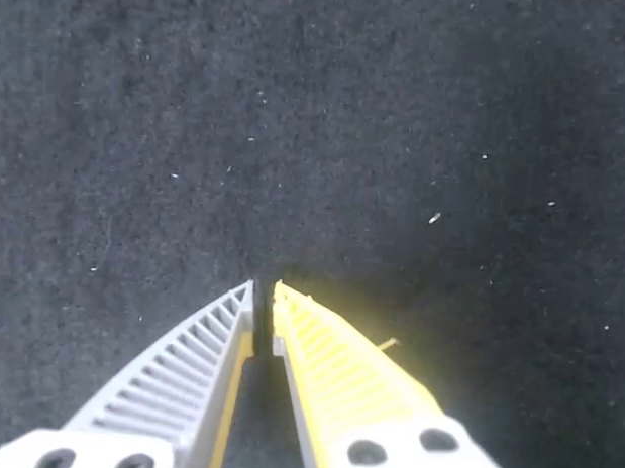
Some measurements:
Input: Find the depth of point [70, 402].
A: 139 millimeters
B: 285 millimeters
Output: A
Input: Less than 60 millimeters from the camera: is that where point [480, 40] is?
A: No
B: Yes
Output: A
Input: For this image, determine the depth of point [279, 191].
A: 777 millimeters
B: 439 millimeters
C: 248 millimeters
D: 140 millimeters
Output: D
